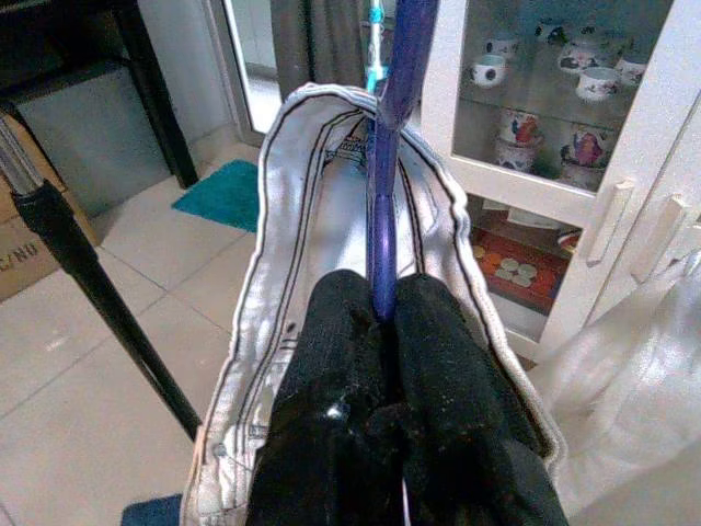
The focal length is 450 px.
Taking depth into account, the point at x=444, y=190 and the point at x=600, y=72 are 0.622 m apart.
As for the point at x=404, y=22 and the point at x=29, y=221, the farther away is the point at x=29, y=221.
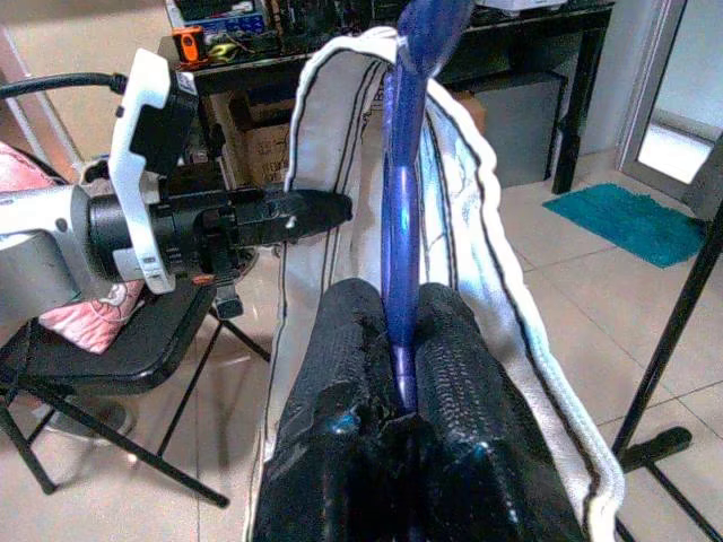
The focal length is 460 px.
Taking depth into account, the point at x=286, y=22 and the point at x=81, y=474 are 1.218 m apart.
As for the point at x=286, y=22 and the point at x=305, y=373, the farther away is the point at x=286, y=22.
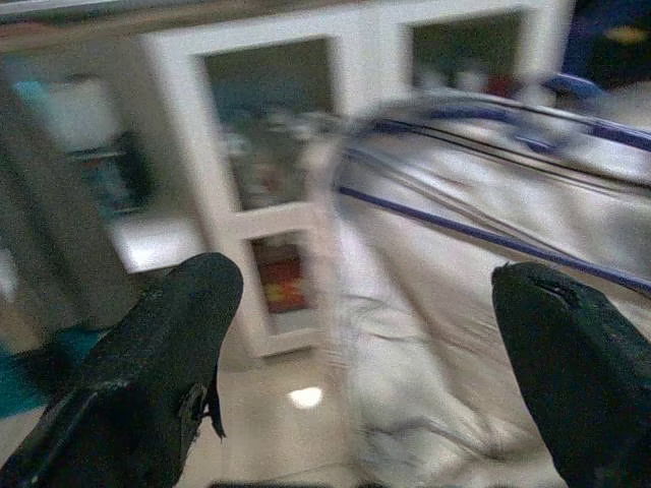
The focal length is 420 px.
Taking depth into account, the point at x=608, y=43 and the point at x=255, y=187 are 0.800 m apart.
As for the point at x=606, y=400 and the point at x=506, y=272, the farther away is the point at x=506, y=272.
